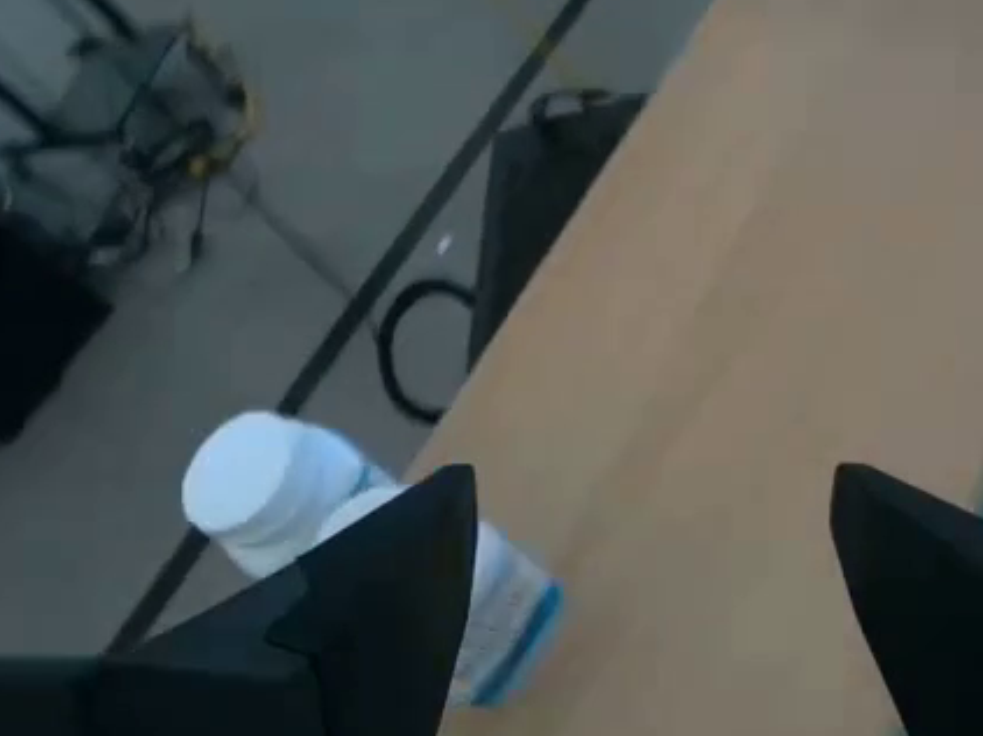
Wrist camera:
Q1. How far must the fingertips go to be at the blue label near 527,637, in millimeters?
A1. 151

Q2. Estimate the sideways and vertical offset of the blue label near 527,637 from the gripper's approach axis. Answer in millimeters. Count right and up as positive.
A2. -30, -107

